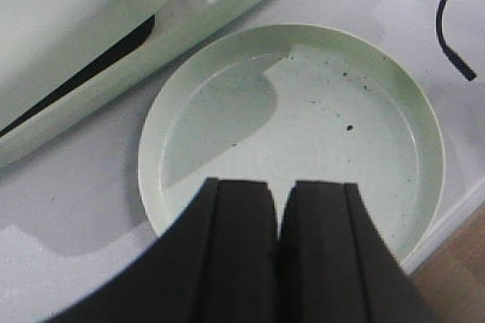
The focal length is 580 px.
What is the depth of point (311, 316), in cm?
7.5
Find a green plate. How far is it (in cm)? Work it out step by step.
Location: (279, 105)
Endpoints: (147, 119), (442, 152)
Apparent span = √((442 − 147)² + (152 − 119)²) = 297 px
Physical span ≈ 18.5 cm
Distance = focal length × physical span ÷ apparent span = 580 × 18.5 ÷ 297 = 36.1 cm
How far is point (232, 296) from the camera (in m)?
0.08
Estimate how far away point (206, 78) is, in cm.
39.5
